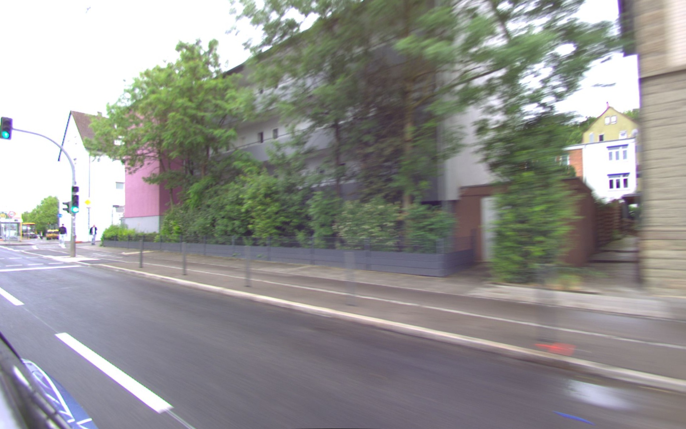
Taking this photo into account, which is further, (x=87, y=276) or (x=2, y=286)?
(x=87, y=276)

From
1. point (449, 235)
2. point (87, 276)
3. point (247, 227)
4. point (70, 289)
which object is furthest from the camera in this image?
point (247, 227)

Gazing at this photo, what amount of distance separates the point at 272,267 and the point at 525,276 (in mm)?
8441

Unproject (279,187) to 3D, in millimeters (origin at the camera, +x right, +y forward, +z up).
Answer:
(-2431, 14907, 1034)

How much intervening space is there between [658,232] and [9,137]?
2386 centimetres

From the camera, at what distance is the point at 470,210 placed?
40.5 ft

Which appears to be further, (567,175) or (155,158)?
(155,158)

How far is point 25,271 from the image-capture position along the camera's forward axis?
12.4 meters

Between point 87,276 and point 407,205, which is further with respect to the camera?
point 87,276

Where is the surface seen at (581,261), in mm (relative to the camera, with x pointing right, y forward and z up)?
(7059, 10303, -1343)

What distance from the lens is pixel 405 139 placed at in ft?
36.3

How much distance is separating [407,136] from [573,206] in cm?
457

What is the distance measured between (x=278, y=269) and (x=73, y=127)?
42.6 metres

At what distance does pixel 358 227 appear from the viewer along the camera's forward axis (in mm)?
12020

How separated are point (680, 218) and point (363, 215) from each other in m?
7.62

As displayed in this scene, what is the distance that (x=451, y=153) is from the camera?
12.5 metres

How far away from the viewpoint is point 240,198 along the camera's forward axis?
53.7 feet

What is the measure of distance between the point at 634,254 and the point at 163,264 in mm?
17701

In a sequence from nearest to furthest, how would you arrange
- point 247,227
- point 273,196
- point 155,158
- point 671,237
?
point 671,237, point 273,196, point 247,227, point 155,158

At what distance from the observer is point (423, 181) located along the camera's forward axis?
1167 centimetres

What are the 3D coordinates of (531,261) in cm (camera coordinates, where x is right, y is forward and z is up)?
(456, 838, -110)

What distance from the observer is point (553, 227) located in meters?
8.05

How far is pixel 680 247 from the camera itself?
7038mm
